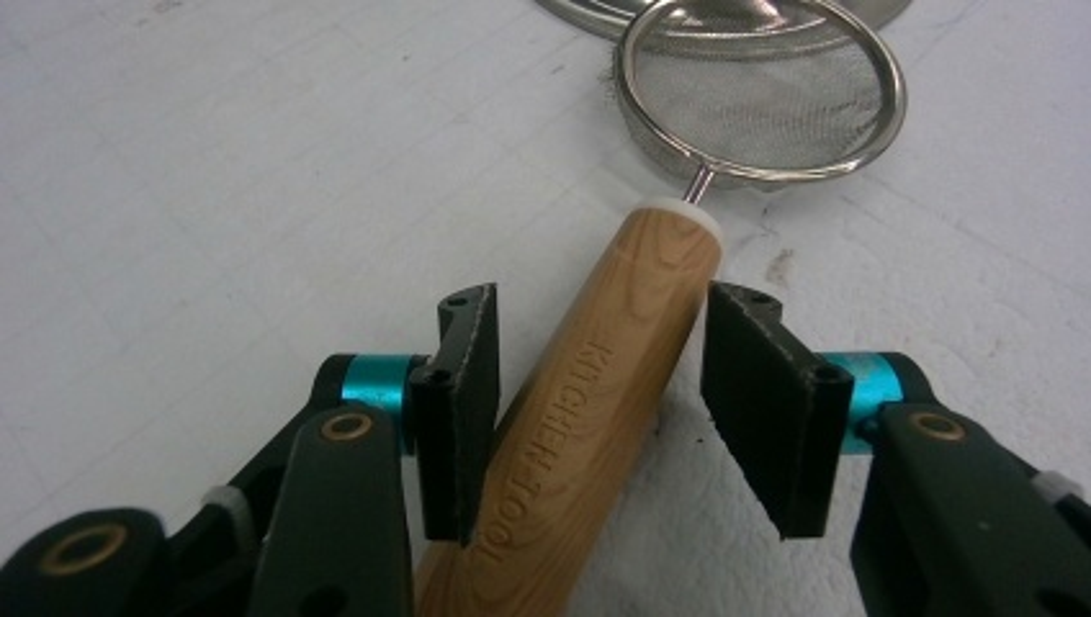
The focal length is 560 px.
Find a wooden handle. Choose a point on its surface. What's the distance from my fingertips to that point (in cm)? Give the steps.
Where the fingertips would meet: at (588, 340), depth ≈ 11.2 cm
Wooden handle: at (577, 420), depth ≈ 9.0 cm
Forward = object depth - fingertip depth = 9.0 - 11.2 = -2.2 cm
Right of the fingertips ≈ -0.3 cm
Down from the fingertips ≈ 1.2 cm
Straight-line distance = sqrt(forward^2 + right^2 + down^2) = sqrt((-2.2)^2 + (-0.3)^2 + 1.2^2) = 2.5 cm
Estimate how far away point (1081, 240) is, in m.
0.129
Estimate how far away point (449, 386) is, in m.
0.066
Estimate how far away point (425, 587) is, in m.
0.074
